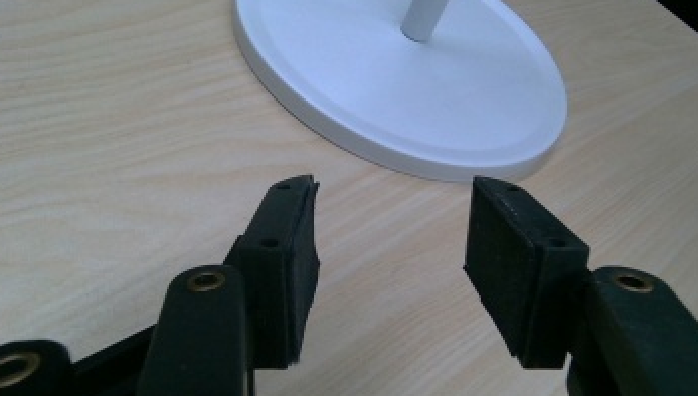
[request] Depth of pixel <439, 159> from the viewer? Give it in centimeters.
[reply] 20.6 centimeters
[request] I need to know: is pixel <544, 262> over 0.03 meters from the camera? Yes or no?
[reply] yes
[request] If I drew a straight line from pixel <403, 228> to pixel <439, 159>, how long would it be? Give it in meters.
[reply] 0.040 meters
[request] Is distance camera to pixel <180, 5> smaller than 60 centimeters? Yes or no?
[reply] yes
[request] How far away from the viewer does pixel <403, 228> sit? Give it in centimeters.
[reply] 19.1 centimeters
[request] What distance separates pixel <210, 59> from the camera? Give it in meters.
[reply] 0.218 meters
